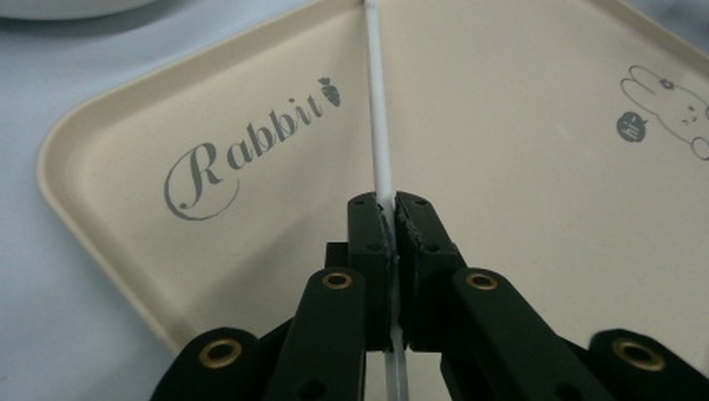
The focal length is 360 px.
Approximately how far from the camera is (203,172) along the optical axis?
0.519ft

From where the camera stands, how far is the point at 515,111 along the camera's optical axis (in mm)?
217

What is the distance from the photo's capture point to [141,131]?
6.36 inches

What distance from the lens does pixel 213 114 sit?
0.173 metres

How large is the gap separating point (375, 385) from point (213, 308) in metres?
0.064

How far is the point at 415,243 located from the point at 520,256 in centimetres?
11.1

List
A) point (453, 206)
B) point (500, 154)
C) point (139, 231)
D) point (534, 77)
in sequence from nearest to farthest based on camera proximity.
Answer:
1. point (139, 231)
2. point (453, 206)
3. point (500, 154)
4. point (534, 77)

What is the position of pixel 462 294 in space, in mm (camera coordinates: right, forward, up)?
(20, 68, -18)

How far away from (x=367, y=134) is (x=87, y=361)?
145mm

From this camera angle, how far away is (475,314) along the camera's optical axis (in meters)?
0.063

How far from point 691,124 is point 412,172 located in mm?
216

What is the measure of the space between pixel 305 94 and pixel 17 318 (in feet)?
0.481

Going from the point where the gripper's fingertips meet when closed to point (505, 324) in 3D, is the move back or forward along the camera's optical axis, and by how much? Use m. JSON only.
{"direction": "back", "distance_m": 0.054}

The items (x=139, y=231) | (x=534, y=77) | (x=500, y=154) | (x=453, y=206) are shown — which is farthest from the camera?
(x=534, y=77)

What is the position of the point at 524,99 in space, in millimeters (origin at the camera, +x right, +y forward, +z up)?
(105, 224, 63)

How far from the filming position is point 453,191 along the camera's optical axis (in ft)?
0.591

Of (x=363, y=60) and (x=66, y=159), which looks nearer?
(x=66, y=159)

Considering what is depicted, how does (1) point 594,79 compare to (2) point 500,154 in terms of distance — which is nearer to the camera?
(2) point 500,154

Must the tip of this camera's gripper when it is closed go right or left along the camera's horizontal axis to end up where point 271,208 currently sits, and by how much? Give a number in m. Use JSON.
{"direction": "left", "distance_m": 0.045}

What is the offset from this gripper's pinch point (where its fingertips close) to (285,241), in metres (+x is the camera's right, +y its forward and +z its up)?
(-0.038, 0.037, -0.009)

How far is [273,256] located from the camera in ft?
0.482

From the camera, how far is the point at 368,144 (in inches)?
7.22

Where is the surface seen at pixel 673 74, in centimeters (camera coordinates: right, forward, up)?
(24.0, 27.1, 9.5)

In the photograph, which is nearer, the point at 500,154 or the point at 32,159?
the point at 32,159

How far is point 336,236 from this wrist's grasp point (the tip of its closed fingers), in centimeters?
4.7

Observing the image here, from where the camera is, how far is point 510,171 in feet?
0.636

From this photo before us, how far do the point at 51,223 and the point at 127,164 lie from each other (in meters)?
0.035
